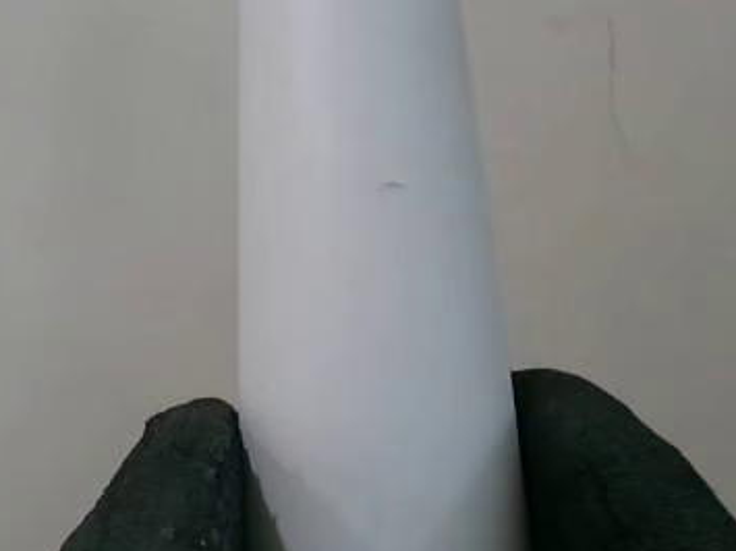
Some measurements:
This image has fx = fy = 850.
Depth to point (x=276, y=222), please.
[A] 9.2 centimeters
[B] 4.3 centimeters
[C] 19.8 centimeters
[A] 9.2 centimeters
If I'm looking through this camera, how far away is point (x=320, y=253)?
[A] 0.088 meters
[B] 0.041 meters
[A] 0.088 meters
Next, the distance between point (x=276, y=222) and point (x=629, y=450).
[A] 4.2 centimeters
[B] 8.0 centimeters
[A] 4.2 centimeters
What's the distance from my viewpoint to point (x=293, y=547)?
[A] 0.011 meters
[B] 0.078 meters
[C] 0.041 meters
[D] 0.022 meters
[B] 0.078 meters
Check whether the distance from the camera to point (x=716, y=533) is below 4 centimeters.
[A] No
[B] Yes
[A] No
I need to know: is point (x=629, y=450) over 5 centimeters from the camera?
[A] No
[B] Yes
[B] Yes
